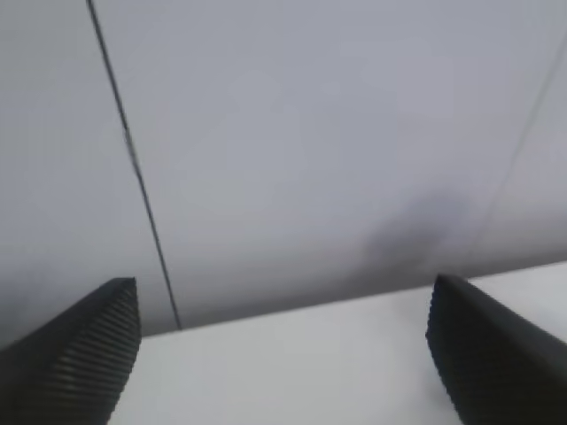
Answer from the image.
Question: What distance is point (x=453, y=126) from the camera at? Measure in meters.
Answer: 0.439 meters.

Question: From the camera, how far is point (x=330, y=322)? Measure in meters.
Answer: 0.482 meters.

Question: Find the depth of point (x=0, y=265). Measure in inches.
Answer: 16.4 inches.

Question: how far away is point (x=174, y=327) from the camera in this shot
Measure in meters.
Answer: 0.540 meters.

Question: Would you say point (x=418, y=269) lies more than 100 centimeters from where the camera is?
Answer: No.

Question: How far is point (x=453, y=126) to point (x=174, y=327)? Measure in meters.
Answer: 0.378 meters.

